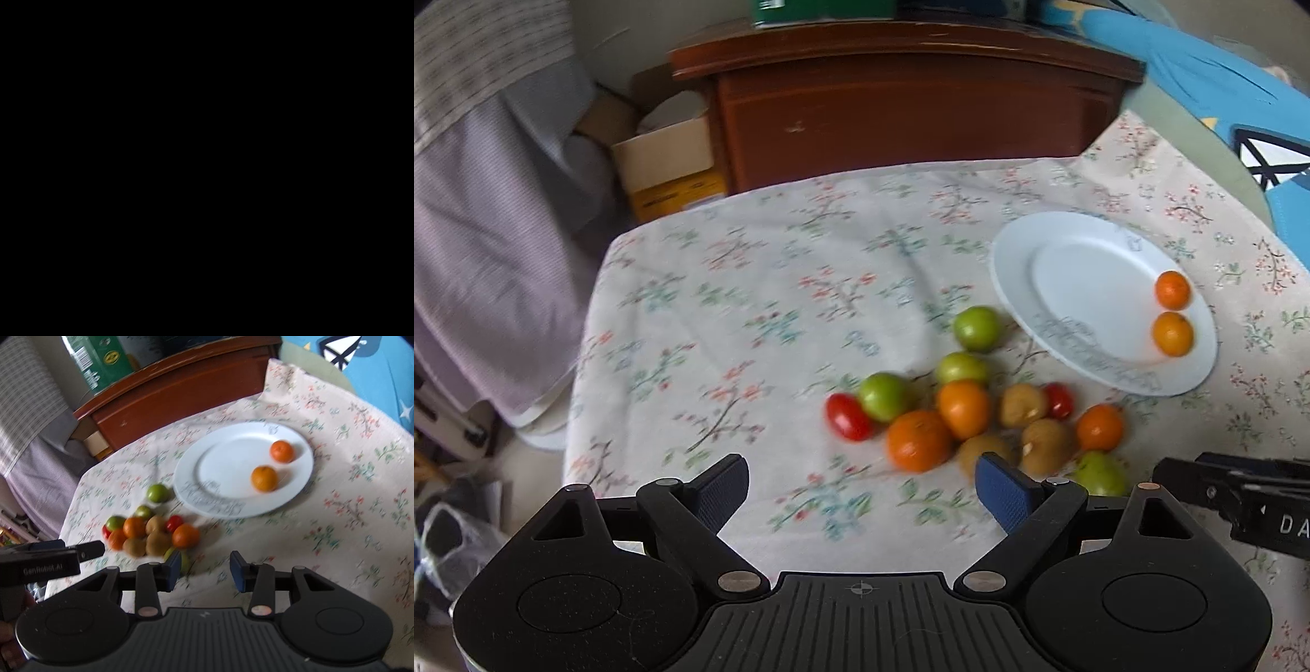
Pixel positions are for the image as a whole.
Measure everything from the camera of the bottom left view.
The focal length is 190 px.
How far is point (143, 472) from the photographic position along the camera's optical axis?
352 millimetres

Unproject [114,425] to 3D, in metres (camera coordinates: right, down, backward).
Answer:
(-0.217, -0.204, -0.395)

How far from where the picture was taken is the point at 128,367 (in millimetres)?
288

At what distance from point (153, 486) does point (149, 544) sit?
97mm

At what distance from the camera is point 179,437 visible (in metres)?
0.383

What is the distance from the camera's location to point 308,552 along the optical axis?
170 mm

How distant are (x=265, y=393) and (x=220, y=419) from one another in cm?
12.7

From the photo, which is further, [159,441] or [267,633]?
[159,441]

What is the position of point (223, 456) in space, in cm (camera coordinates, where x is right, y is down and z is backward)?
(2.9, -8.5, -29.8)

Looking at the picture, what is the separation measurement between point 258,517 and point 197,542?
0.075 meters

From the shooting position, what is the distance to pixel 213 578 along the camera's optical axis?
0.190 meters

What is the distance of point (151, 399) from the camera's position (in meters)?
0.363

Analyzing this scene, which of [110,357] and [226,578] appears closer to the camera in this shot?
[226,578]

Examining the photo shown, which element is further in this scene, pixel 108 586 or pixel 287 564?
pixel 287 564

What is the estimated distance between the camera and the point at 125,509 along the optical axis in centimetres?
31.0

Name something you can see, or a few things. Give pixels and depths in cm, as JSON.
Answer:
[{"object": "plate", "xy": [220, 507], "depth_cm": 23.0}]

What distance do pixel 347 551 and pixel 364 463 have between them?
0.132m

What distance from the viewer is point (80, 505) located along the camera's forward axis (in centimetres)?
38.3
